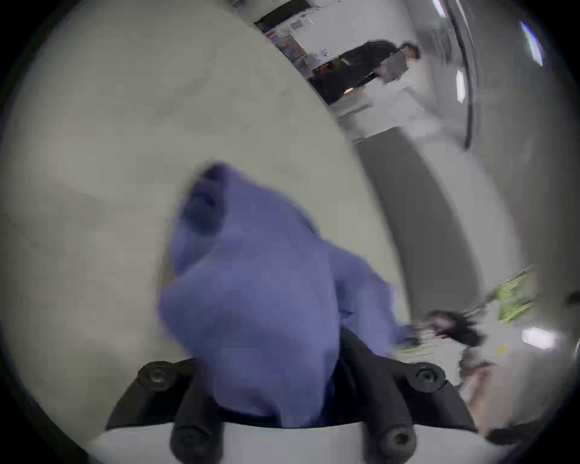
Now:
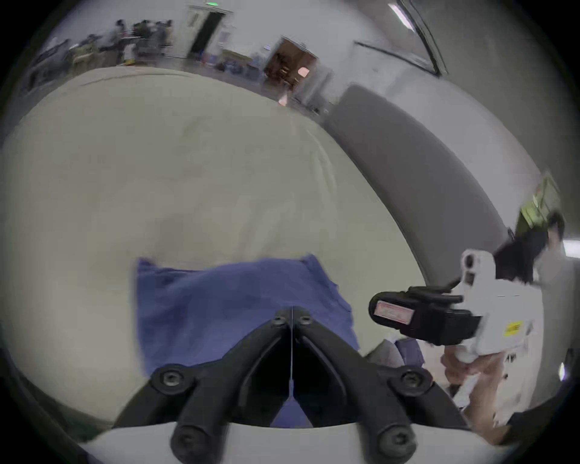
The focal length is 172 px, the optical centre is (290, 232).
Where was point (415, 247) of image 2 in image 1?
[400, 284]
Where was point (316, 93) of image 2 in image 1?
[347, 112]
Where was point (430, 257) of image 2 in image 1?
[409, 296]
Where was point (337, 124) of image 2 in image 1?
[368, 151]
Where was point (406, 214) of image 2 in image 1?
[401, 253]
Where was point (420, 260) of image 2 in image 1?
[401, 296]
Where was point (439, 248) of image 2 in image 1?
[420, 291]
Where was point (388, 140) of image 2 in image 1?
[409, 185]
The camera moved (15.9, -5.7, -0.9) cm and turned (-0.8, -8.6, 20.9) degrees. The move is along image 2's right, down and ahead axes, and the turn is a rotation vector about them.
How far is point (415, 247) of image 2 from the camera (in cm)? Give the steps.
In image 1: (400, 284)
Lens distortion: too large to triangulate
Depth by eye ~ 72.2 cm
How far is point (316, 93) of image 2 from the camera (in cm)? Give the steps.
In image 1: (347, 112)
Lens distortion: too large to triangulate
Depth by eye ~ 487.8 cm
